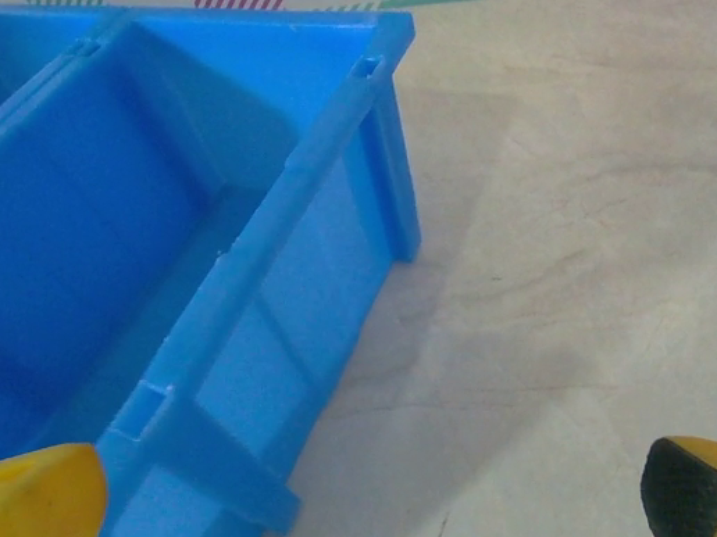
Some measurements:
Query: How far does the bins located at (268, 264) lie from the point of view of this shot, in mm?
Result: 157 millimetres.
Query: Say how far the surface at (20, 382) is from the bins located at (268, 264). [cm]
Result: 16.9 centimetres.
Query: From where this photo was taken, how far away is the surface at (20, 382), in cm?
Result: 25.1 centimetres.
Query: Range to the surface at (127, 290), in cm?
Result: 29.2 centimetres.
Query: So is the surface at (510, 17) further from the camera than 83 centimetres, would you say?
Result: No.
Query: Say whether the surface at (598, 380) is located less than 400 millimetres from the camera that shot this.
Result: Yes.
